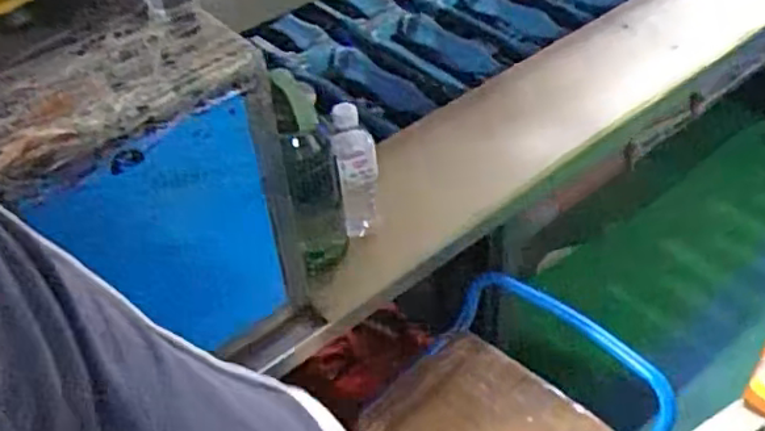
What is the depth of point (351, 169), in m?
1.05
